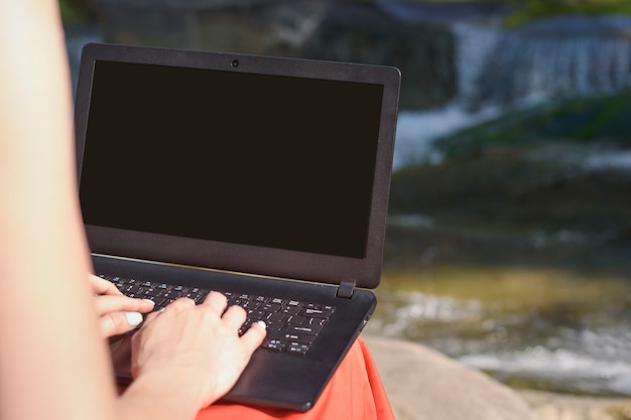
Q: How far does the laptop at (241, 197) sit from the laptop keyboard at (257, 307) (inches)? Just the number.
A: 6.7
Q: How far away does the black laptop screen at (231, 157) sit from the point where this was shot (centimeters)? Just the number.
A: 138.8
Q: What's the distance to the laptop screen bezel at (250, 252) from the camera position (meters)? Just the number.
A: 1.367
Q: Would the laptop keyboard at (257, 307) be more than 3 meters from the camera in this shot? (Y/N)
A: N.
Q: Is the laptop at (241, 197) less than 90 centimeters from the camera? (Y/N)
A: N.
